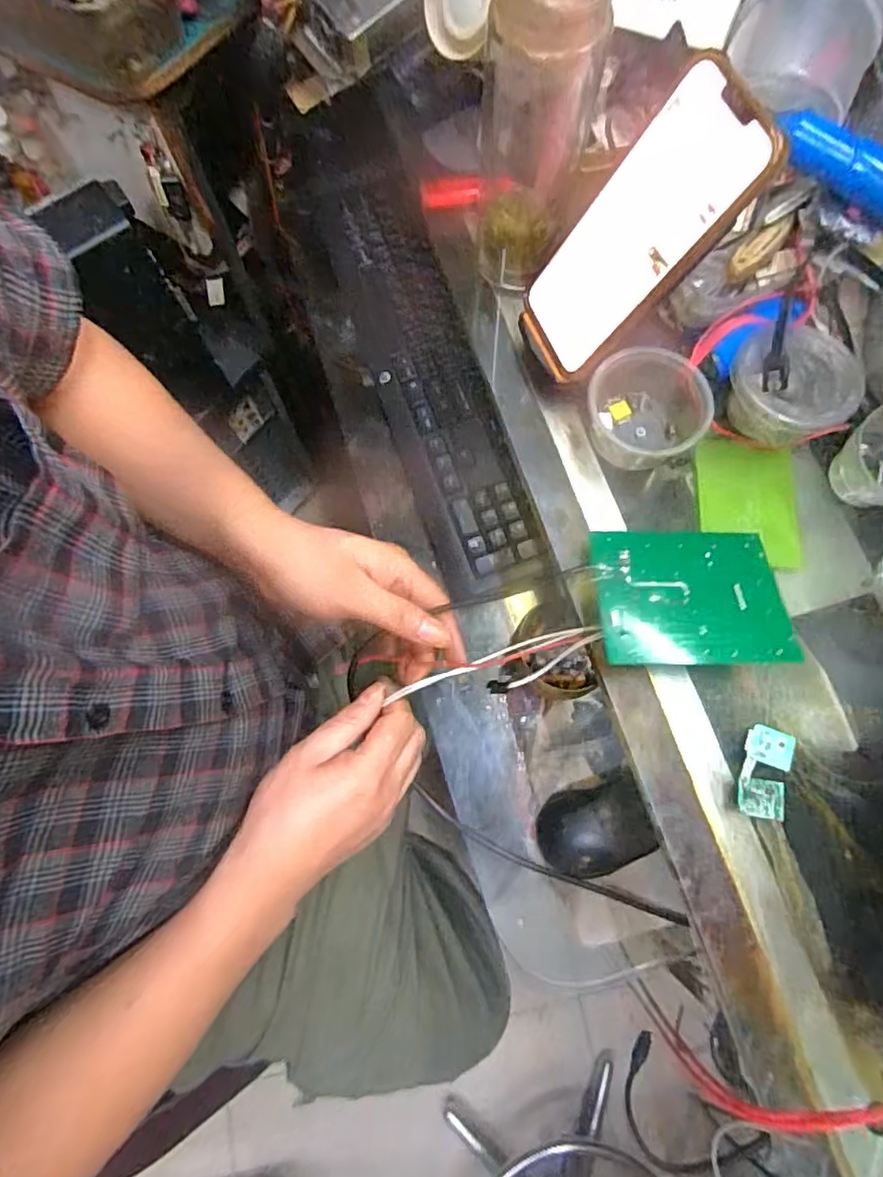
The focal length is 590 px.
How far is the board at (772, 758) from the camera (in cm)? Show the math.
Opposite edges: (771, 727), (757, 819)
True size across the line of sight ≈ 5.4 cm
Apparent size = √((771 − 757)² + (819 − 727)²) = 93 px
Depth = focal length × true size / apparent size = 590 × 5.4 / 93 = 34.3 cm
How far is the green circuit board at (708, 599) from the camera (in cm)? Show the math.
Opposite edges: (596, 606), (784, 603)
True size across the line of sight ≈ 11.5 cm
Apparent size = √((784 − 596)² + (606 − 603)²) = 188 px
Depth = focal length × true size / apparent size = 590 × 11.5 / 188 = 36.1 cm
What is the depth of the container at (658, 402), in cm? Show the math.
Opposite edges: (586, 409), (714, 409)
True size across the line of sight ≈ 8.6 cm
Apparent size = 714 − 586 = 128 px
Depth = focal length × true size / apparent size = 590 × 8.6 / 128 = 39.6 cm
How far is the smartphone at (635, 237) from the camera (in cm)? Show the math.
Opposite edges: (750, 92), (549, 376)
True size across the line of sight ≈ 20.7 cm
Apparent size = √((750 − 549)² + (376 − 92)²) = 348 px
Depth = focal length × true size / apparent size = 590 × 20.7 / 348 = 35.1 cm
